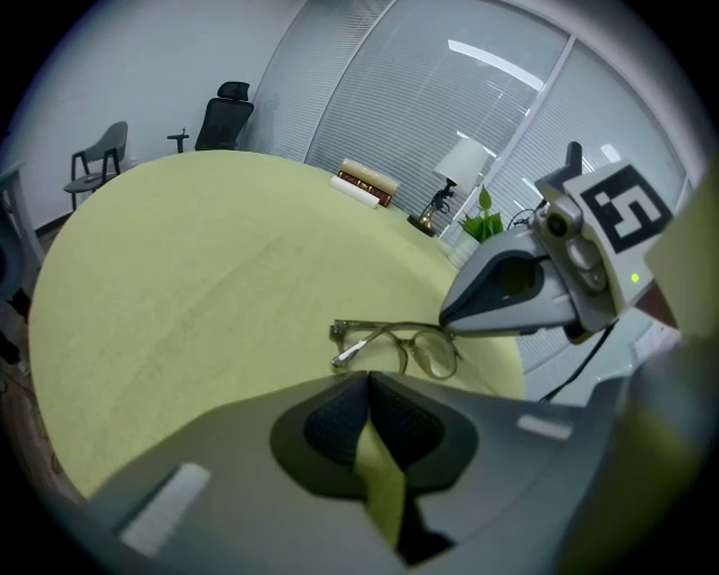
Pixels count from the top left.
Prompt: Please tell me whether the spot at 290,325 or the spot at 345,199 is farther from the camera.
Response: spot at 345,199

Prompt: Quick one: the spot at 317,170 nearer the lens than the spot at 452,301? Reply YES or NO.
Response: NO

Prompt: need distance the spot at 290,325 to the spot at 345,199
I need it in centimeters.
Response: 42.0

